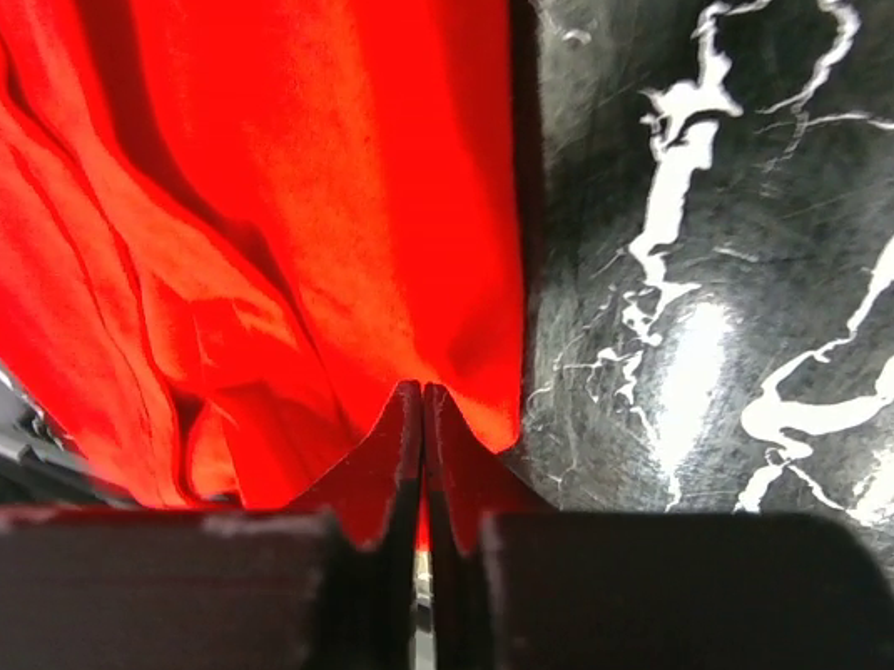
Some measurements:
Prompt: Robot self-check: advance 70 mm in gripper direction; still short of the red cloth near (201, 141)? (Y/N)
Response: N

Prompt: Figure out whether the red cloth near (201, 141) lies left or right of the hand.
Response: left

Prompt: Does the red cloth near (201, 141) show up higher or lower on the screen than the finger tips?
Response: higher

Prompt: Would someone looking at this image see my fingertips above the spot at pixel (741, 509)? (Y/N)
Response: Y

